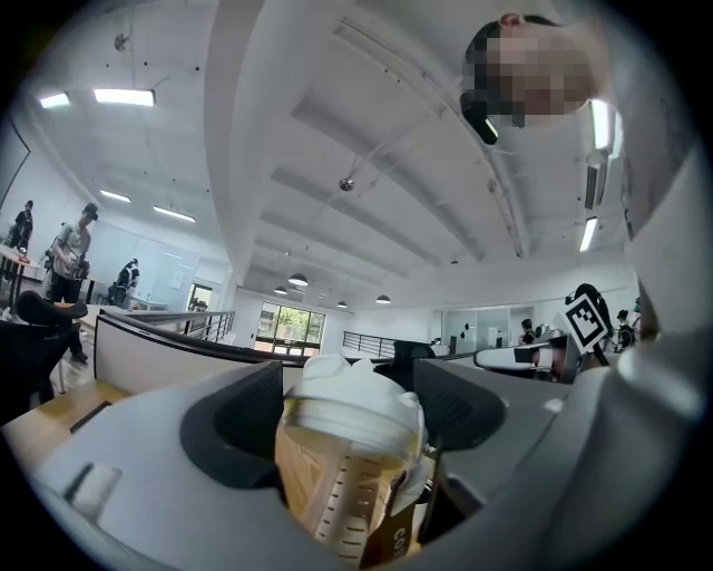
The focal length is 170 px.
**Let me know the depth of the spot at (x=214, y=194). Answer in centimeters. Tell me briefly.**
From where the picture was taken, the spot at (x=214, y=194) is about 129.7 cm away.

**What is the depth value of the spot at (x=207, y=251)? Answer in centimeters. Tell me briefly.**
The camera sees the spot at (x=207, y=251) at a depth of 388.4 cm.

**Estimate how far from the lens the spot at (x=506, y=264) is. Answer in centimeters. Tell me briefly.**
The camera sees the spot at (x=506, y=264) at a depth of 393.5 cm.

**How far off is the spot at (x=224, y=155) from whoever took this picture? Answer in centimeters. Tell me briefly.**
Looking through the camera, the spot at (x=224, y=155) is about 88.6 cm away.

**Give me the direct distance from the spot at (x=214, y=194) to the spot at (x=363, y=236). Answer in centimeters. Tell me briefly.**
The Euclidean distance from the spot at (x=214, y=194) to the spot at (x=363, y=236) measures 388.5 cm.

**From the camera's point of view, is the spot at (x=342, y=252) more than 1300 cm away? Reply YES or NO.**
NO

